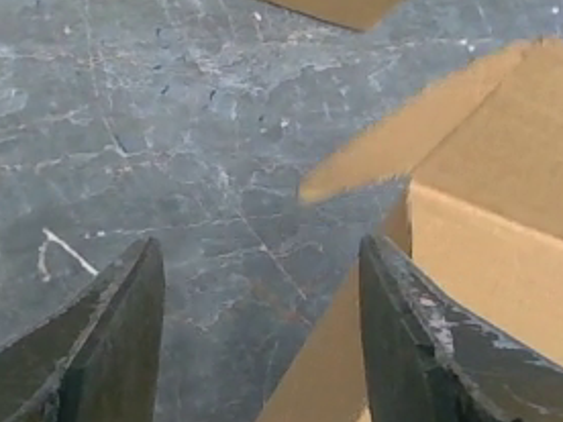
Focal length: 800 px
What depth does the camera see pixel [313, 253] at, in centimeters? Roughly 44.6 cm from the viewpoint.
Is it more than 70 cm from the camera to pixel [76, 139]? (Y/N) N
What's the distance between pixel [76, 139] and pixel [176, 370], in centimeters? That's roughly 12.5 cm.
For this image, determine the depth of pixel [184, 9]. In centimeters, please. The depth is 45.1 cm.
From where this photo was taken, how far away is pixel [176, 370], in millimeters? I'd say 392 mm.
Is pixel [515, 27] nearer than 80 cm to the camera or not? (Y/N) Y
